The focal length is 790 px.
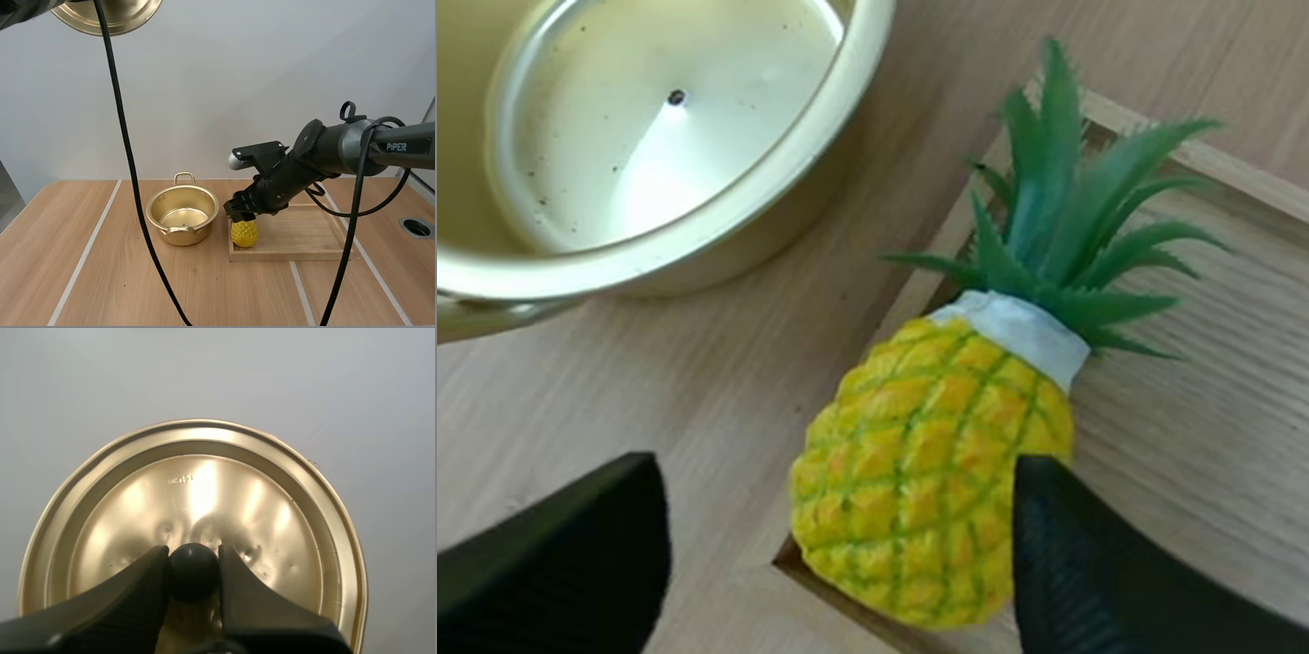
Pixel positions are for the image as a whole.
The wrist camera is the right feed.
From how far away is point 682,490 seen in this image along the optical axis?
23.4cm

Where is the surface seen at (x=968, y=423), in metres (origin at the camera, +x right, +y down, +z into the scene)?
(0.019, 0.019, 0.158)

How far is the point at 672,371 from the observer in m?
0.243

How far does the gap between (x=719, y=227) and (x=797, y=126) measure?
2.9 cm

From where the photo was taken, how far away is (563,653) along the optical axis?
0.092 metres

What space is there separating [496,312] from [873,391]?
88 millimetres

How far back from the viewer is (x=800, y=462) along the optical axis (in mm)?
176

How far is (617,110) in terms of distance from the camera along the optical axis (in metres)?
0.263

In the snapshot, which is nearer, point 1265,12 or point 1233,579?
point 1233,579

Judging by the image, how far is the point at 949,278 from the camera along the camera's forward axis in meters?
0.211

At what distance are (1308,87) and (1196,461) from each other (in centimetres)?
12.2

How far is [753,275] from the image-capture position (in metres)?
0.245

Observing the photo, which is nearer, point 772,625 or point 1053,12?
point 772,625

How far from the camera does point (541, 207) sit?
0.844 ft

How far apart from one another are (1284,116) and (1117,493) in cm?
12.6

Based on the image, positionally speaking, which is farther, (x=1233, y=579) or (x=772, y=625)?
(x=772, y=625)

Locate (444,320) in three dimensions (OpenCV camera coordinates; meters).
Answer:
(-0.093, -0.002, 0.176)
